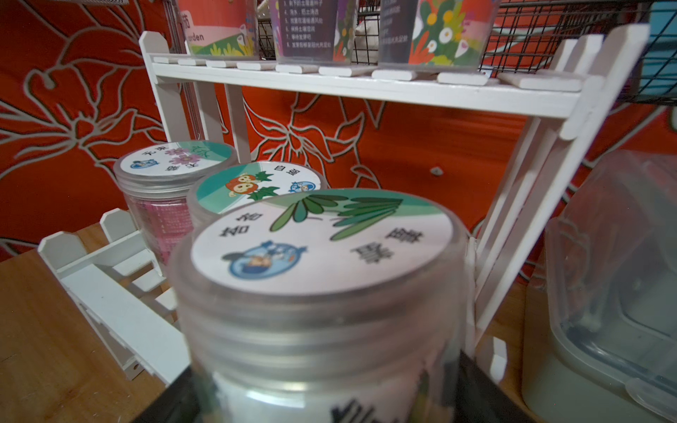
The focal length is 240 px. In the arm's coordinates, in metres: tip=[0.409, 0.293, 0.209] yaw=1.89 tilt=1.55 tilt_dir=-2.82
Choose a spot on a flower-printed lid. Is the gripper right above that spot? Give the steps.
Flower-printed lid: pixel (158, 171)
Spot straight below the gripper: (332, 341)
Offset right in the picture ≈ -0.122 m
Offset up in the picture ≈ 0.094 m
Picture right, in the arm's axes = (cos(yaw), sin(yaw)) = (cos(1.89), sin(1.89)) = (-0.314, 0.949)
Picture up, in the arm's axes = (-sin(yaw), cos(yaw)) = (-0.949, -0.314)
Move = offset right * picture right + offset up * picture up = -0.122 * (-0.314, 0.949) + 0.094 * (-0.949, -0.314) = (-0.051, -0.145) m
New position = tip + move = (0.409, 0.293) + (-0.051, -0.145) = (0.358, 0.148) m
Length of the move = sqrt((-0.051)^2 + (-0.145)^2) = 0.154 m
Lined up (within 0.02 m)? 0.154 >= 0.02, so no
